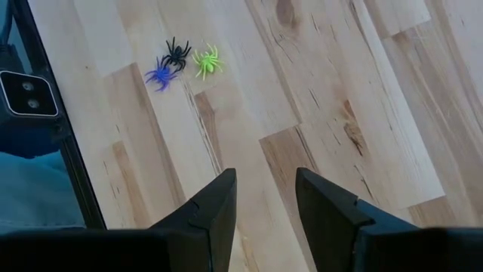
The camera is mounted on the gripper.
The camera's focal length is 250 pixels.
**Does the purple spider seen at (159, 74) need to be pushed right or left to be horizontally centred in the photo?**
Right.

**To line up with the yellow-green spider seen at (205, 61), does the gripper go right or left?**
Left.

**With a forward move of 4 inches, do the fingertips end up beyond where they'd be level with the purple spider seen at (159, 74)?**
No.

**so is the black spider seen at (177, 51) within 4 inches of the fingertips in a straight line or what?**
No.

